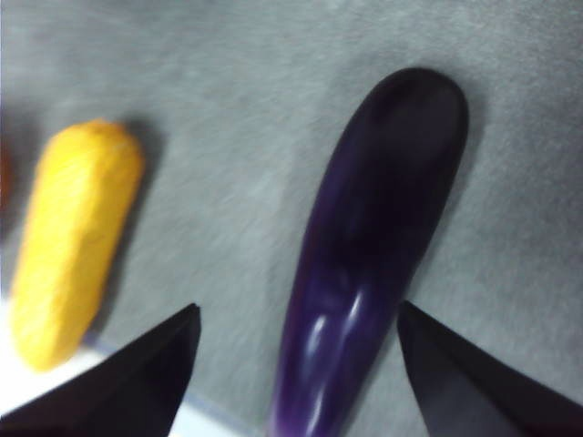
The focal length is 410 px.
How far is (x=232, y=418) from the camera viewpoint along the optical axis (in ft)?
0.71

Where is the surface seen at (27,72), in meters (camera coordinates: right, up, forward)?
(-0.168, 0.090, 0.255)

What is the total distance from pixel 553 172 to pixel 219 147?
0.533 ft

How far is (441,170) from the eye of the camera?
166mm

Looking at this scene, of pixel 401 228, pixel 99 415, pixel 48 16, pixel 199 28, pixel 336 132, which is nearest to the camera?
pixel 99 415

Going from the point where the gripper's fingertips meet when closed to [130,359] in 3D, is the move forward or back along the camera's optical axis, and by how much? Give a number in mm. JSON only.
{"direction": "back", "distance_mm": 36}

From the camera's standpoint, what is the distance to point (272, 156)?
0.707ft

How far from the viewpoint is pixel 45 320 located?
211 mm

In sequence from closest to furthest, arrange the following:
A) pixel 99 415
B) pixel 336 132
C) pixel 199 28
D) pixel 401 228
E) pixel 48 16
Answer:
pixel 99 415, pixel 401 228, pixel 336 132, pixel 199 28, pixel 48 16

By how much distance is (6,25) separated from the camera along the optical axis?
0.858ft

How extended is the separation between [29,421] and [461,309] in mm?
173

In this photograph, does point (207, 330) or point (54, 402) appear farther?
point (207, 330)

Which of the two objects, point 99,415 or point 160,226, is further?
point 160,226

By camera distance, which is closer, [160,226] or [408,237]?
[408,237]

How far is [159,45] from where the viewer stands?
233 millimetres

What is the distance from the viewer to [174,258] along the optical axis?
0.744 ft

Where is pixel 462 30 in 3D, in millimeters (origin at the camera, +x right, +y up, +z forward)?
(77, 88, 195)

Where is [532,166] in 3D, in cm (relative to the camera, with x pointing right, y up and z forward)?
(10.5, 2.3, 18.6)

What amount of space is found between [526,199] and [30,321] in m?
0.25

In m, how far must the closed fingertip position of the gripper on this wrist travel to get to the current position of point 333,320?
0.04

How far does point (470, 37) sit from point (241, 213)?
140 mm

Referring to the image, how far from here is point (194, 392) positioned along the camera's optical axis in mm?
222

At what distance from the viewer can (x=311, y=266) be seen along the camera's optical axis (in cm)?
16.7

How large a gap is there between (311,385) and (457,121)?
0.12 m

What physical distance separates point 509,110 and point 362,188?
0.09 metres

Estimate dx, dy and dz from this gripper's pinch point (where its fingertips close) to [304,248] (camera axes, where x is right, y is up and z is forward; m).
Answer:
(0.002, 0.016, 0.051)

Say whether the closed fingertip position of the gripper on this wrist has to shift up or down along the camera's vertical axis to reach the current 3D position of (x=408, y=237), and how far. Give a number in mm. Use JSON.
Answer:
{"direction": "up", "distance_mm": 22}
